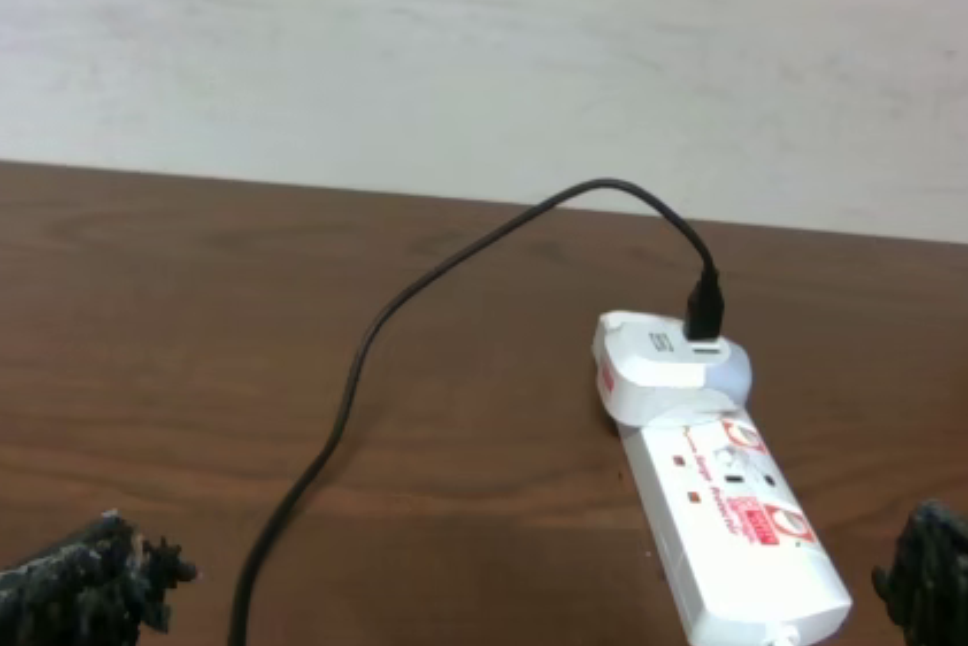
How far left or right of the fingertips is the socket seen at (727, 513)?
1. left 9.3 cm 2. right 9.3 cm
2
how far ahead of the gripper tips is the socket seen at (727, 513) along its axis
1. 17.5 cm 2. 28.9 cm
1
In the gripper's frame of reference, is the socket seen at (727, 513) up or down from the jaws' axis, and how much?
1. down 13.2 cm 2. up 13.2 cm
1
